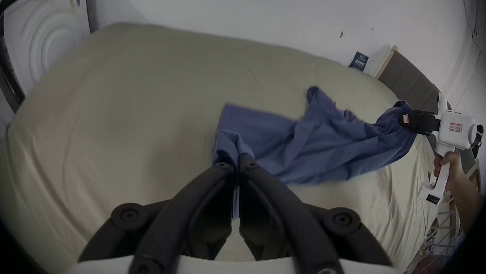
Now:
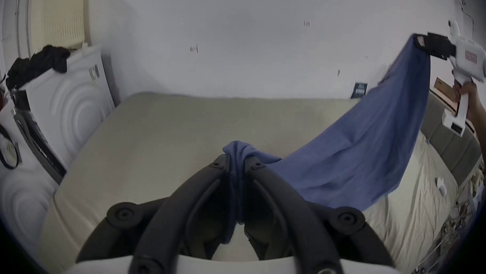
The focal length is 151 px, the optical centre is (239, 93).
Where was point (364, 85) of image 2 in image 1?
[365, 57]
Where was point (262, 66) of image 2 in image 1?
[258, 5]
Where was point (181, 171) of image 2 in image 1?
[136, 92]
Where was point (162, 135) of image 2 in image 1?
[128, 57]
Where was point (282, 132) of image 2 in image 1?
[273, 72]
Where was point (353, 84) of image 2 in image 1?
[354, 53]
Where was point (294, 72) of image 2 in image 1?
[293, 19]
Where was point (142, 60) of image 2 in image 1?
out of view
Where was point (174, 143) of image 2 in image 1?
[139, 64]
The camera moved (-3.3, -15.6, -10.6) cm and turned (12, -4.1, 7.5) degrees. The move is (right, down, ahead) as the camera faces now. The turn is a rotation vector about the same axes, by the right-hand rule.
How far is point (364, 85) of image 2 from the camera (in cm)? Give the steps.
In image 1: (365, 57)
Lens distortion: too large to triangulate
Estimated depth ≈ 98.9 cm
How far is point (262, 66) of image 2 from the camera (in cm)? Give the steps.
In image 1: (258, 5)
Lens distortion: too large to triangulate
Estimated depth ≈ 87.3 cm
